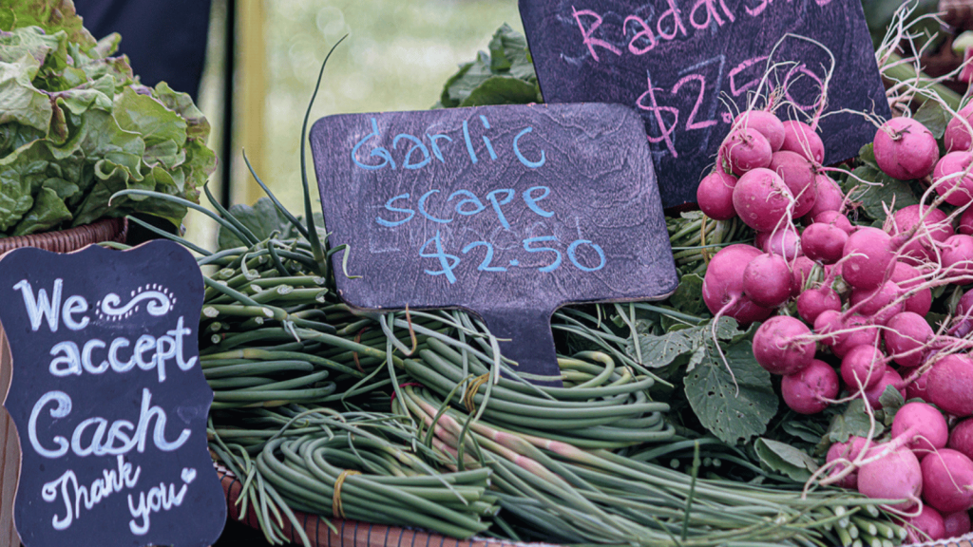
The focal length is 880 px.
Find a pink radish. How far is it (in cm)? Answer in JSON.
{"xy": [731, 285], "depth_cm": 47.3}
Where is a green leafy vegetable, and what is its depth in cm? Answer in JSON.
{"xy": [680, 343], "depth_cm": 47.0}
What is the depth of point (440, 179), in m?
0.533
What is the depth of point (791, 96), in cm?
59.9
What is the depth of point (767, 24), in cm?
59.7
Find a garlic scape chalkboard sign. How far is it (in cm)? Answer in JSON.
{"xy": [494, 216], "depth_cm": 52.6}
